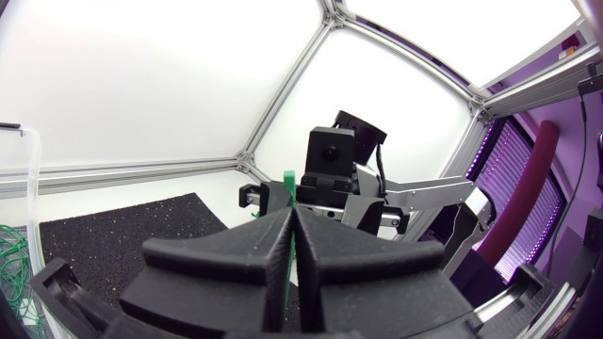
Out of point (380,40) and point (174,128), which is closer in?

Point (174,128)

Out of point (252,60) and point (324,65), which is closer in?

Point (252,60)

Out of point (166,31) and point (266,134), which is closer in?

Point (166,31)

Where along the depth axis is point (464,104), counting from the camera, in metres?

0.611 meters

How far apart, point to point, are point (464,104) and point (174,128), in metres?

1.002 meters

